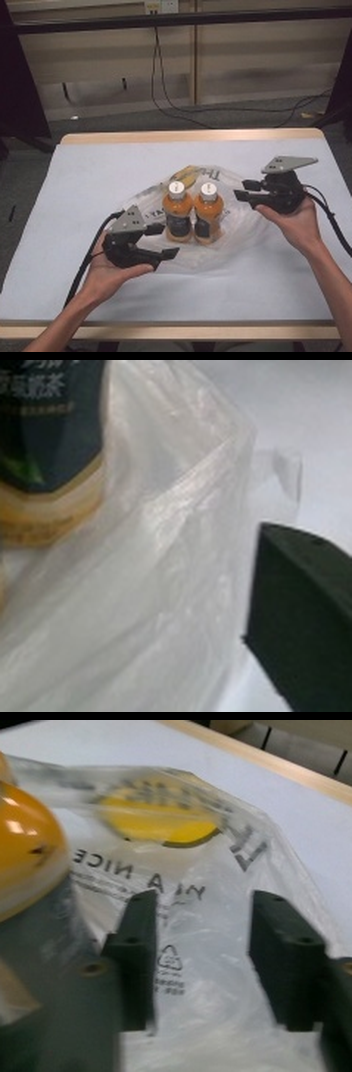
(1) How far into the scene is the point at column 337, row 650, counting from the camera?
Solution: about 8.2 cm
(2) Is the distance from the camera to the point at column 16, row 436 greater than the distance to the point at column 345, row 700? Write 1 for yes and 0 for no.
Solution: 1
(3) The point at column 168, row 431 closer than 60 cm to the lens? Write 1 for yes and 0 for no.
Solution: 1
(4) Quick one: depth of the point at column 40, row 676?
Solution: about 16.7 cm
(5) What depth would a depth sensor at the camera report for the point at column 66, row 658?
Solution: about 17.3 cm
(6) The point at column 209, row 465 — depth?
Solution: about 25.0 cm
